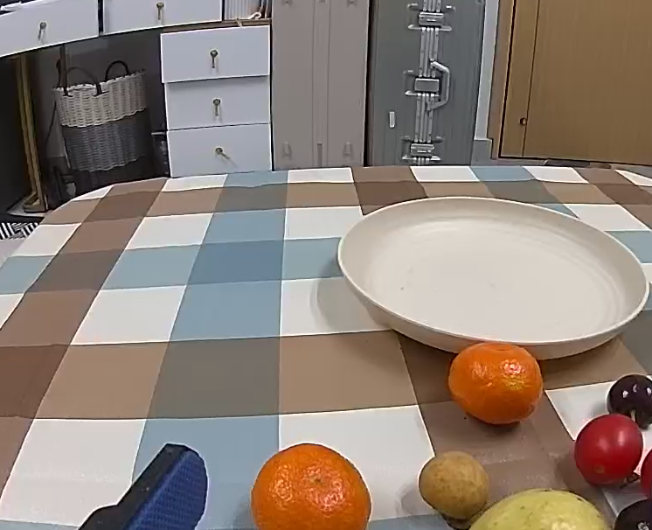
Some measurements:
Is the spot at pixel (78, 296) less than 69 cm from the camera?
Yep.
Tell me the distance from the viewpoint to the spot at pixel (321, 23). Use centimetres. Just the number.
184
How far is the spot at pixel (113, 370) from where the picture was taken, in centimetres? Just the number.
35
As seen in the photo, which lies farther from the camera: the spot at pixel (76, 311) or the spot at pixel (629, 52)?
spot at pixel (629, 52)
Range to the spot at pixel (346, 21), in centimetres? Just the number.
183
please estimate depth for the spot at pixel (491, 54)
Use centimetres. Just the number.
244
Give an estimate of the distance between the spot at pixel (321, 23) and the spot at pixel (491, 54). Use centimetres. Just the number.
104
